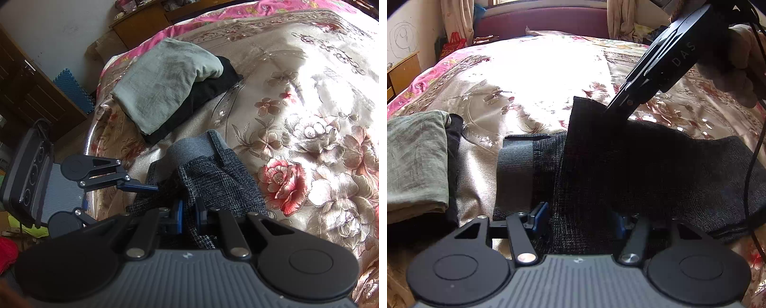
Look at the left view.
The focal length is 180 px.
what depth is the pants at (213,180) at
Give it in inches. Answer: Roughly 7.9 inches.
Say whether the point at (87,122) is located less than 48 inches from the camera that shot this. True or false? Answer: false
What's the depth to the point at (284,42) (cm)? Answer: I'd estimate 30.4 centimetres.
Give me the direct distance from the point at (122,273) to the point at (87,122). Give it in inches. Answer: Around 76.7 inches, point to point.
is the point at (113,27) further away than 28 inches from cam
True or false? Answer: true
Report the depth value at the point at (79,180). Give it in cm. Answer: It's roughly 19.6 centimetres from the lens.
